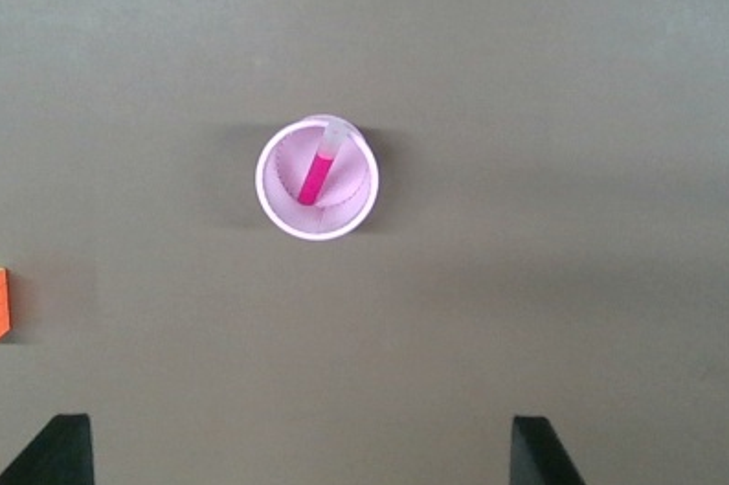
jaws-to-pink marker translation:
right: 0.1 centimetres / up: 7.3 centimetres / forward: 39.1 centimetres
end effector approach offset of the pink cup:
41.8 centimetres
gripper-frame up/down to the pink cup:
up: 0.6 centimetres
